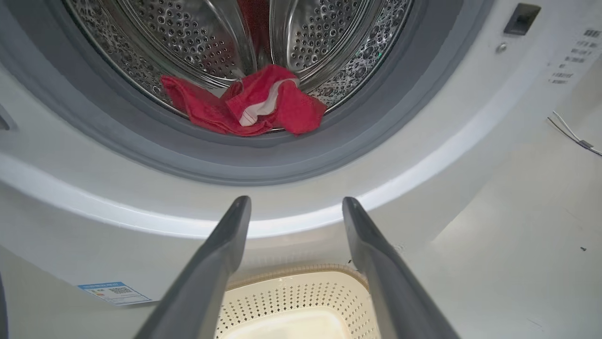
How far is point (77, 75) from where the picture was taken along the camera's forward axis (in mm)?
148

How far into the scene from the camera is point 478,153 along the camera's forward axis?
0.747 ft

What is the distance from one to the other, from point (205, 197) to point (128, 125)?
9.7 centimetres

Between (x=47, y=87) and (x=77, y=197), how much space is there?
0.105 meters

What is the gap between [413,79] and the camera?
17.9cm

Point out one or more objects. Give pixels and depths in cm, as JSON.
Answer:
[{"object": "washing machine", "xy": [423, 155], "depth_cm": 24.0}]

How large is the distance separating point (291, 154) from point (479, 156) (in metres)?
0.193

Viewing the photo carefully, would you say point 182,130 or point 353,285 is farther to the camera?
point 353,285

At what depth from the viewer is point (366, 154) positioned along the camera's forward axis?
0.745 ft

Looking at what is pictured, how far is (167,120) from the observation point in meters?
0.212

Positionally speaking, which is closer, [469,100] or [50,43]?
[50,43]

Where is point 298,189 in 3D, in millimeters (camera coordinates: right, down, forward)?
(-1, 25, 253)

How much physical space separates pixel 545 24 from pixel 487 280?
1.678 ft

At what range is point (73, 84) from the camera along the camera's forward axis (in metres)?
0.142

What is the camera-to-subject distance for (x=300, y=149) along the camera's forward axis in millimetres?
227

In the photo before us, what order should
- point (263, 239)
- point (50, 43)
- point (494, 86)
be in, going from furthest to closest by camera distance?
1. point (263, 239)
2. point (494, 86)
3. point (50, 43)

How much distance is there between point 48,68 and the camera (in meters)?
0.129

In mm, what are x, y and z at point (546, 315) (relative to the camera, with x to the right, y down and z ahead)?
(489, 292, 420)
